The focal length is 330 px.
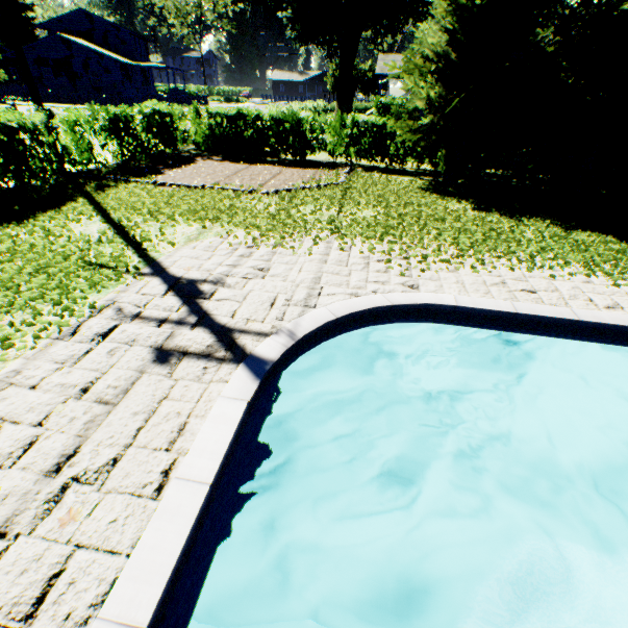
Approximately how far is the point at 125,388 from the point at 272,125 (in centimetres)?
1335

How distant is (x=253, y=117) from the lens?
1363cm

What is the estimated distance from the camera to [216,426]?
2995 millimetres

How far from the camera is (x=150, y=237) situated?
6618 mm

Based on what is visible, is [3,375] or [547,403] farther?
[547,403]

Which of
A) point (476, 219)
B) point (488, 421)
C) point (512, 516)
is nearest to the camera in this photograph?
point (512, 516)

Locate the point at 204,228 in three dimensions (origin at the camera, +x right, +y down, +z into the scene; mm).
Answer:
(-2352, -1844, 7241)

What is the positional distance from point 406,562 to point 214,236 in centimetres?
649

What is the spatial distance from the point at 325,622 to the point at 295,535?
1.08m

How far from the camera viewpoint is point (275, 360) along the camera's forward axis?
3.75 m

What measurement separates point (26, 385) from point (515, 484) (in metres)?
6.98

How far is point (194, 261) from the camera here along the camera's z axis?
586 cm

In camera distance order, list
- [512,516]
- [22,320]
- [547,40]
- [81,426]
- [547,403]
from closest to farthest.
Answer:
[81,426] → [22,320] → [512,516] → [547,403] → [547,40]

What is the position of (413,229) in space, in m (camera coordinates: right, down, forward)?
(2.31, -1.95, 7.63)

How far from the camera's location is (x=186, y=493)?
2.50 m

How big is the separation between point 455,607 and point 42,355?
5893 millimetres

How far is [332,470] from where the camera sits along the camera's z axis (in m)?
5.89

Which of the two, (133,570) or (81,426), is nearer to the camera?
(133,570)

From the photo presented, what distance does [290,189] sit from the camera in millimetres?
10014

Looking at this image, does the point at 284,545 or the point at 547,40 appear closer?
the point at 284,545

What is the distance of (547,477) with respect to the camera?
18.5 ft

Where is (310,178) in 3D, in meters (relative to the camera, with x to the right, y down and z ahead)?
(-0.10, -4.77, 11.75)

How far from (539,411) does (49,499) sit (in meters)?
6.75
